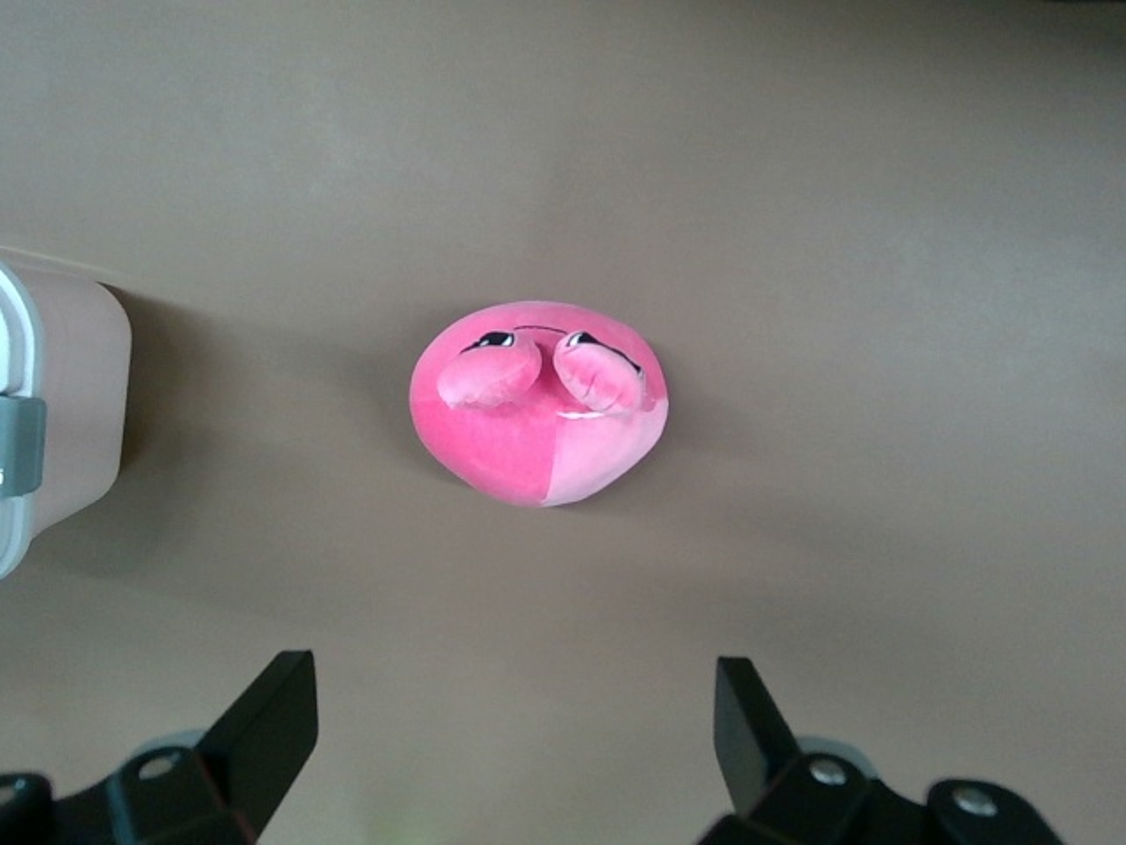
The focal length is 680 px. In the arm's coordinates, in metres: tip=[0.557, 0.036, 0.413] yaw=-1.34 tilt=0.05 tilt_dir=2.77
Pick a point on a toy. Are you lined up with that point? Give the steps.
Toy: at (537, 396)
Going straight down, the gripper lands at: (557, 454)
Gap right in the picture ≈ -0.011 m
Gap up in the picture ≈ 0.037 m
Picture right, in the arm's axes = (cos(yaw), sin(yaw)) = (cos(-1.34), sin(-1.34)) = (0.229, -0.973)
Picture up, in the arm's axes = (-sin(yaw), cos(yaw)) = (0.973, 0.229)
Move = gap right · picture right + gap up · picture up = -0.011 · (0.229, -0.973) + 0.037 · (0.973, 0.229) = (0.033, 0.019) m
New position = tip + move = (0.557, 0.036) + (0.033, 0.019) = (0.590, 0.055) m
Length of the move = √(0.033² + 0.019²) = 0.038 m
Lined up (within 0.02 m)? 0.038 ≥ 0.02, so no
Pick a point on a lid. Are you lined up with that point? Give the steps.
Lid: at (21, 333)
Going straight down, the gripper lands at: (557, 454)
Gap right in the picture ≈ -0.336 m
Gap up in the picture ≈ 0.080 m
Picture right, in the arm's axes = (cos(yaw), sin(yaw)) = (cos(-1.34), sin(-1.34)) = (0.229, -0.973)
Picture up, in the arm's axes = (-sin(yaw), cos(yaw)) = (0.973, 0.229)
Move = gap right · picture right + gap up · picture up = -0.336 · (0.229, -0.973) + 0.080 · (0.973, 0.229) = (0.001, 0.345) m
New position = tip + move = (0.557, 0.036) + (0.001, 0.345) = (0.558, 0.381) m
Length of the move = √(0.001² + 0.345²) = 0.345 m
Lined up (within 0.02 m)? 0.345 ≥ 0.02, so no
